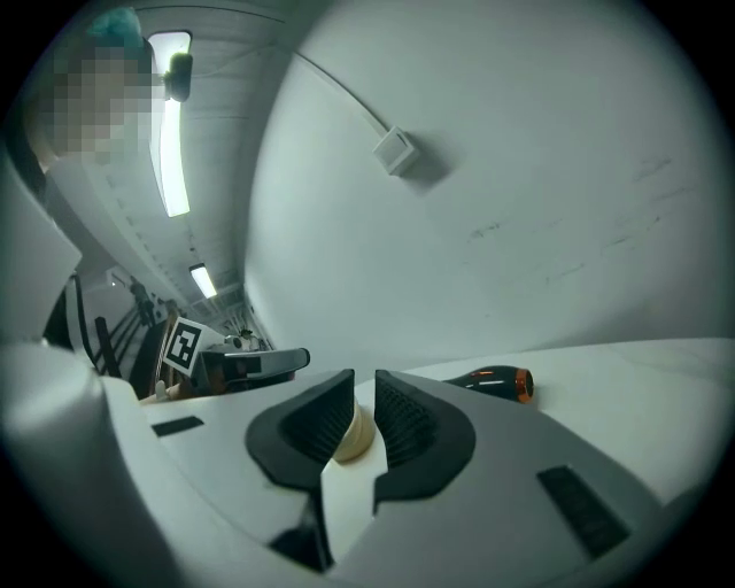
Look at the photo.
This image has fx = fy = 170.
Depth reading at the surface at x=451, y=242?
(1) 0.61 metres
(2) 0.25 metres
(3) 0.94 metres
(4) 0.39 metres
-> 4
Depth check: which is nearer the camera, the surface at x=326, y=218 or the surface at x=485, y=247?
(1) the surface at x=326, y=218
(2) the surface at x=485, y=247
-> 2
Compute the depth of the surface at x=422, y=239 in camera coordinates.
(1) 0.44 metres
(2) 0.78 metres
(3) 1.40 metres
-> 1
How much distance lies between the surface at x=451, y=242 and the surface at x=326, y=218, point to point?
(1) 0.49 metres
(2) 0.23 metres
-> 1
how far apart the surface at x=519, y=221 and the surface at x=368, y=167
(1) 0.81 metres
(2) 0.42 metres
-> 2
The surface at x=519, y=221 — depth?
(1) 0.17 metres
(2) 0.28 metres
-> 2
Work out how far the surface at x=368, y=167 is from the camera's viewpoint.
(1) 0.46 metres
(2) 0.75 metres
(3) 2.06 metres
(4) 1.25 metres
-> 1
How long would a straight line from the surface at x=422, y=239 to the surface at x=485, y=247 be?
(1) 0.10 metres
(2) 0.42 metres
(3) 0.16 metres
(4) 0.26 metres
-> 3
